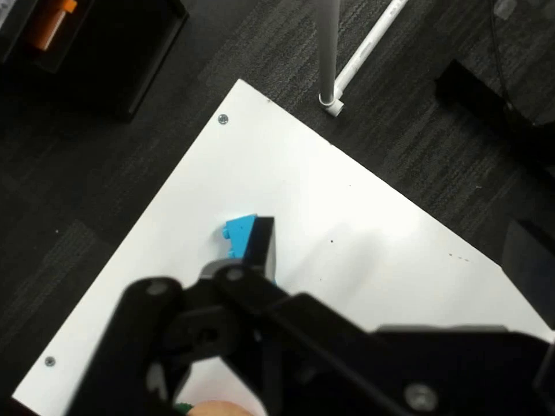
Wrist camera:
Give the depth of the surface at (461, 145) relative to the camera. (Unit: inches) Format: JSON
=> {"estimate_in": 43.7}
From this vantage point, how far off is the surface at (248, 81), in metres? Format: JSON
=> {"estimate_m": 1.146}
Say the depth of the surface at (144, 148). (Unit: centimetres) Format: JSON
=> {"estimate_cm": 116.9}
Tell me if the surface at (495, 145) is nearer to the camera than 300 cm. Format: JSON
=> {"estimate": true}
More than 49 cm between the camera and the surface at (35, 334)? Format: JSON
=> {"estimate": true}
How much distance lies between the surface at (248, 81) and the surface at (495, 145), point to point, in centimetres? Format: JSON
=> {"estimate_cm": 68.5}
